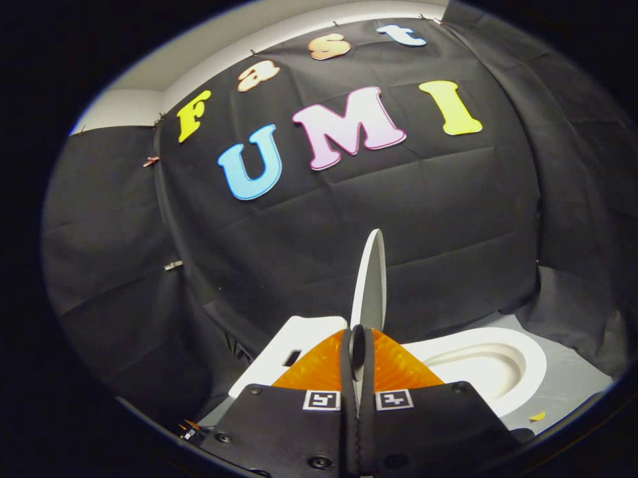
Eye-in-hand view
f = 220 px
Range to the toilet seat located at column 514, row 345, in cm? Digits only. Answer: 29.0
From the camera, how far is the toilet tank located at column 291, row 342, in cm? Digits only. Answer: 50.2
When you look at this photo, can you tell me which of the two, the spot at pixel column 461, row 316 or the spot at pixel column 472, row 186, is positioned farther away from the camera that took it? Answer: spot at pixel column 461, row 316
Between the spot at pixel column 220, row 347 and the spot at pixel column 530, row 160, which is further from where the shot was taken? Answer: spot at pixel column 220, row 347
